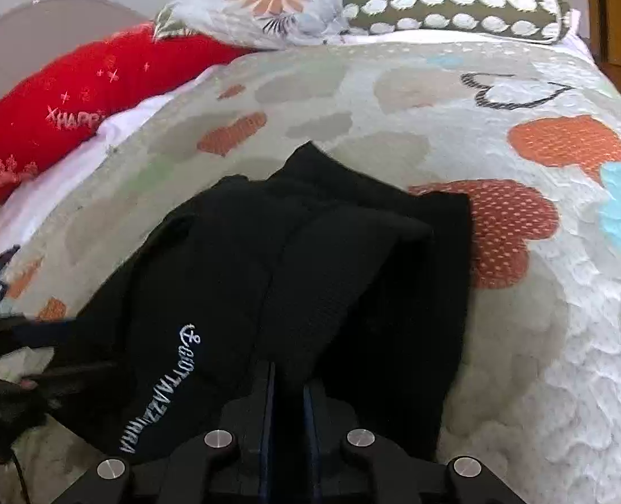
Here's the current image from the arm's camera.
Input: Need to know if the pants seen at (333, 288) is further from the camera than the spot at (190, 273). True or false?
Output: False.
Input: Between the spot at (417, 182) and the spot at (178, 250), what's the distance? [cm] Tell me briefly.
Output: The spot at (417, 182) and the spot at (178, 250) are 15.5 cm apart.
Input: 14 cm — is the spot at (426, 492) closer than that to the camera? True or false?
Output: True.
